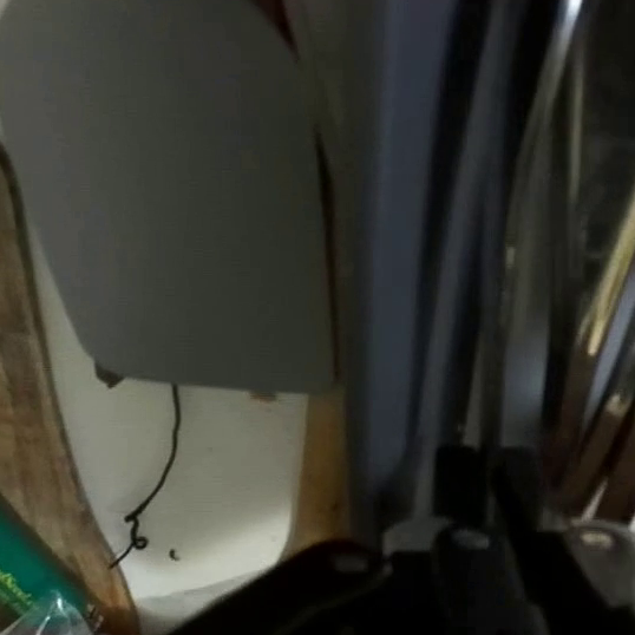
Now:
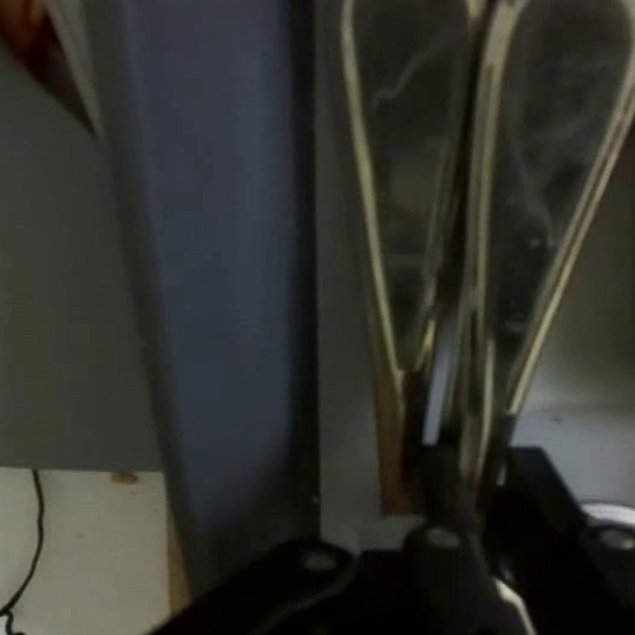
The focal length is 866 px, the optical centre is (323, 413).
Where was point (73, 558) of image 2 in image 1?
[203, 470]
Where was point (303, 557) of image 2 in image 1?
on the gripper
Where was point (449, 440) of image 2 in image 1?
[632, 379]
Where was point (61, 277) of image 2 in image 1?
[235, 193]
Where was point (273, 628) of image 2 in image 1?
on the gripper
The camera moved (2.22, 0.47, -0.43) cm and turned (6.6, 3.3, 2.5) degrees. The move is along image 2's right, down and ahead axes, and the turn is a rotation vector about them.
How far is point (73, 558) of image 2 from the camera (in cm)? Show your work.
Same point in image 1: (203, 470)
Lens distortion: small
Without the rotation = (203, 470) rotated by (-6.6, -3.3, -2.5) degrees = (154, 579)
Shift in x = 154 - 73 = 81 px
Pixels from centre = 154 - 323 = -169 px
Depth = (focal length × move right - pixels from centre × move ahead) / shift = (866 × 2.22 - (-169) × (-0.43)) / 81 = (1922.52 - 72.67) / 81 = 1849.85 / 81 = 22.8 cm
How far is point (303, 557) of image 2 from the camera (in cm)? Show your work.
Same point in image 1: it moves with the camera, so can't triangulate
Depth ≈ 11.9 cm
